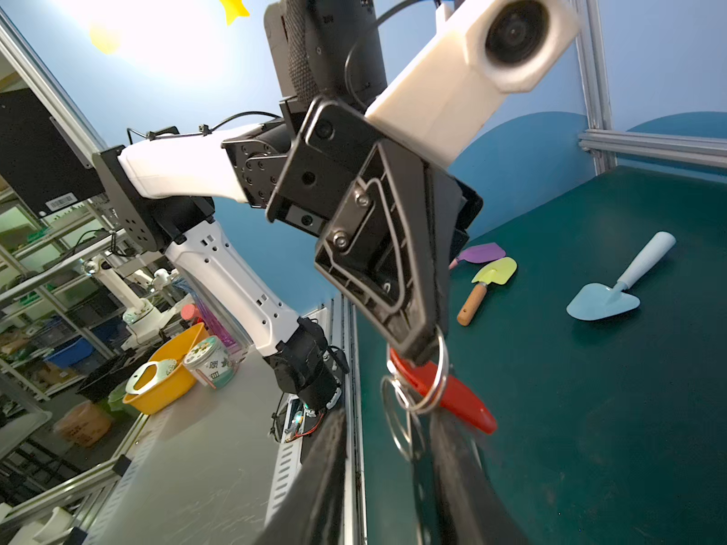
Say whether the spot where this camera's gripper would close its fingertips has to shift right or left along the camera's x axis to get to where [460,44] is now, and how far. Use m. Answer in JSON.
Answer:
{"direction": "right", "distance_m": 0.031}

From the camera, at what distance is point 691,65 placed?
45.5 cm

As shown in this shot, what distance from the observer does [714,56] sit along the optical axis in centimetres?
41.9

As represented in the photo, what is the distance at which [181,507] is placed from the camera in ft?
1.754

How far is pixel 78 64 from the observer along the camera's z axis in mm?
590

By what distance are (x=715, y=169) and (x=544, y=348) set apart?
1.501 ft

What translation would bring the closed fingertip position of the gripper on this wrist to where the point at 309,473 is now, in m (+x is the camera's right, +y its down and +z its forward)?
(-0.018, -0.003, -0.027)

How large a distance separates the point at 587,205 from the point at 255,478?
30.98 inches

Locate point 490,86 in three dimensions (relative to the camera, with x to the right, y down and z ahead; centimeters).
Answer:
(5.2, -7.1, 11.6)

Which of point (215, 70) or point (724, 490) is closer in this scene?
point (724, 490)

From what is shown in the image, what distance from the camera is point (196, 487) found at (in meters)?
0.553

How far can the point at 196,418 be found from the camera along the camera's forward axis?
707mm

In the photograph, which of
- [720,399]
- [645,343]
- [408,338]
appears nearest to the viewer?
[408,338]

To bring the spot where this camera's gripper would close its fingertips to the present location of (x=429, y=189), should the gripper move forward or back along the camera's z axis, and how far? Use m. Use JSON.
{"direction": "forward", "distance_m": 0.026}

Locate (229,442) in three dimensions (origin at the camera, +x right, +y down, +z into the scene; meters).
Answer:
(-0.239, 0.285, 0.600)

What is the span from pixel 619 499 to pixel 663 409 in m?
0.102

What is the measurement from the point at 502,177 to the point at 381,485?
64.6 cm

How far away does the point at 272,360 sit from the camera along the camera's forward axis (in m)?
0.469

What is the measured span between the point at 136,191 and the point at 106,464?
61.3 cm

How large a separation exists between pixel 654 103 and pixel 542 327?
504 mm

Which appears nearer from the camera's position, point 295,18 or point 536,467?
point 295,18

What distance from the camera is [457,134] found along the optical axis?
130mm

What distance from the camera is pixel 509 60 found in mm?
108

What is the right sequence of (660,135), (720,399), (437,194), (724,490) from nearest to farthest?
(437,194)
(724,490)
(720,399)
(660,135)

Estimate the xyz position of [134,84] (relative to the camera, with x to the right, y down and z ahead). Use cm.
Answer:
(-44.5, -34.7, 60.8)

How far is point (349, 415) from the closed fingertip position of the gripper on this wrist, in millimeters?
445

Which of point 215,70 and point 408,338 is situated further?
point 215,70
